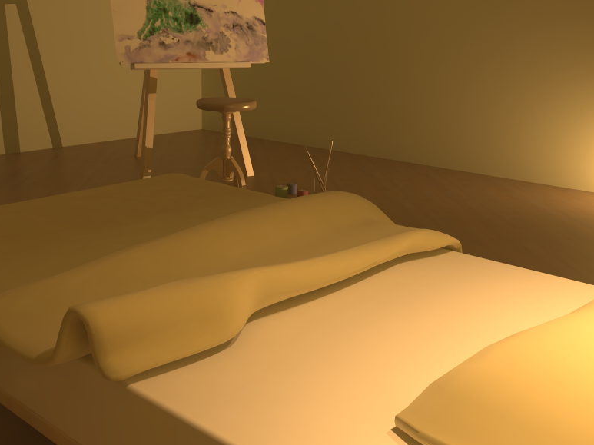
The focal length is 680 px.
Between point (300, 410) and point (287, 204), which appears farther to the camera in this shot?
point (287, 204)

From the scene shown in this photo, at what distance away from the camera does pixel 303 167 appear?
15.9 ft

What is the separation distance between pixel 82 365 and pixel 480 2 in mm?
4088

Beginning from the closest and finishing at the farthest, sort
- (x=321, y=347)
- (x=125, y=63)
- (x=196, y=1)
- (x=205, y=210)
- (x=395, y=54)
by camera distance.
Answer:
(x=321, y=347) < (x=205, y=210) < (x=125, y=63) < (x=196, y=1) < (x=395, y=54)

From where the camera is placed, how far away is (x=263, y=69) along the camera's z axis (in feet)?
19.3

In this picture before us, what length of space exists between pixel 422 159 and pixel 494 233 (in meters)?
1.75

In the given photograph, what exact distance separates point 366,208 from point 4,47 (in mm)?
3846

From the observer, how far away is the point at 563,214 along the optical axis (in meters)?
3.80

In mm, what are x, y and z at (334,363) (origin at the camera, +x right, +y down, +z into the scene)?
(66, 250, 1218)

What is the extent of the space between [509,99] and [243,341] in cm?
375

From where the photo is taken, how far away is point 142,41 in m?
3.97

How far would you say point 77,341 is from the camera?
1126mm

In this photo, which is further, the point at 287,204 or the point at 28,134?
the point at 28,134

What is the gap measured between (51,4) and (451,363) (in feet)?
15.7

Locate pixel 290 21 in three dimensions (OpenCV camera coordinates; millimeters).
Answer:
(-57, -1661, 5586)

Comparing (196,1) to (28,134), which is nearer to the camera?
(196,1)

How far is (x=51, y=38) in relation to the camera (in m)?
5.13

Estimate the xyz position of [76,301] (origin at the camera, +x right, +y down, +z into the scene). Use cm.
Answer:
(-42, 15, 131)

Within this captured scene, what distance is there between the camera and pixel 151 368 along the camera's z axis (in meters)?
1.18

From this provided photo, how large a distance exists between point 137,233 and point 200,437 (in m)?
0.88

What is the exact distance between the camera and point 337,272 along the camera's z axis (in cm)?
150

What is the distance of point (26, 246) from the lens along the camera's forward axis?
167 centimetres

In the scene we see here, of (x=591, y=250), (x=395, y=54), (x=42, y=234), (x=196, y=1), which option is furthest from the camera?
(x=395, y=54)
